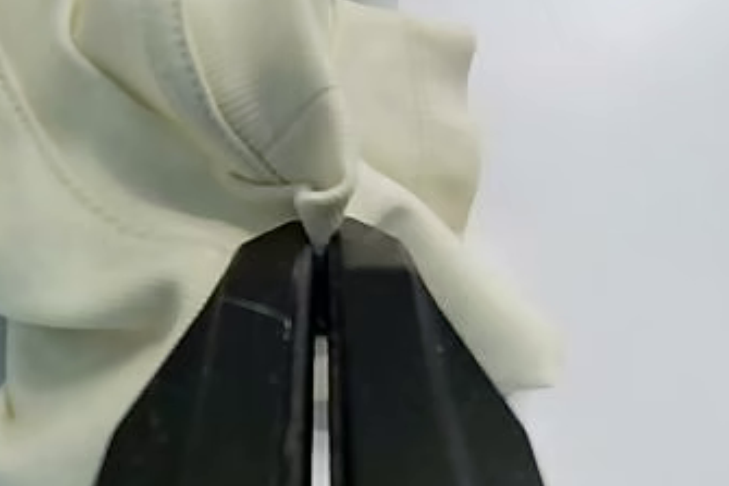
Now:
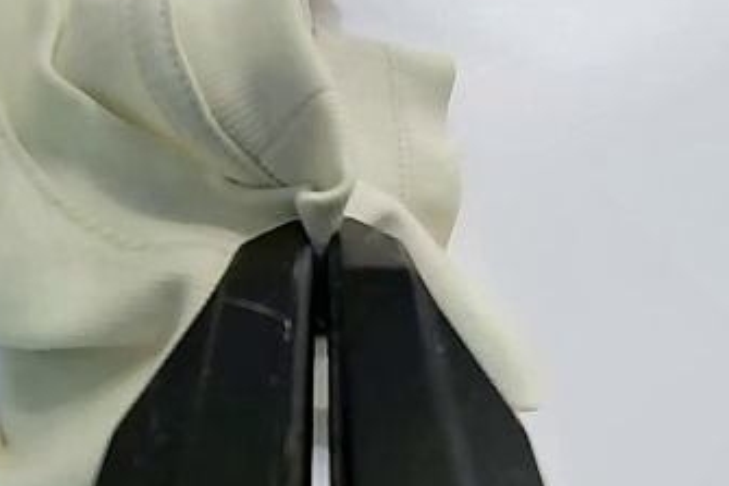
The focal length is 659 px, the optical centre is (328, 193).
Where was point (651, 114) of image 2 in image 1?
[676, 92]
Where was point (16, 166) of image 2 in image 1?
[26, 136]
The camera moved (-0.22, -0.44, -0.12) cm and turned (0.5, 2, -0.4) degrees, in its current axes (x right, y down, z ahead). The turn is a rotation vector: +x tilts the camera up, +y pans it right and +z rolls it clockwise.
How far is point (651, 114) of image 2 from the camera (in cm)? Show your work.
In image 1: (676, 92)
Lens distortion: small
Corrected for the turn = (676, 92) rotated by (-0.5, -2, 0.4) degrees = (647, 102)
Parallax in y = 102 - 114 = -12 px
Pixels from centre = 102 - 193 = -91 px
Depth = (focal length * move down - pixels from centre * move ahead) / parallax = (659 * (-0.44) - (-91) * (-0.12)) / (-12) = (-289.96 - 10.92) / (-12) = -300.88 / (-12) = 25.1 cm
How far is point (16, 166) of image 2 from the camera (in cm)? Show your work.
In image 1: (26, 136)
Lens distortion: small
Corrected for the turn = (26, 136) rotated by (-0.5, -2, 0.4) degrees = (-2, 139)
Parallax in y = 139 - 166 = -27 px
Pixels from centre = 139 - 193 = -54 px
Depth = (focal length * move down - pixels from centre * move ahead) / parallax = (659 * (-0.44) - (-54) * (-0.12)) / (-27) = (-289.96 - 6.48) / (-27) = -296.44 / (-27) = 11.0 cm
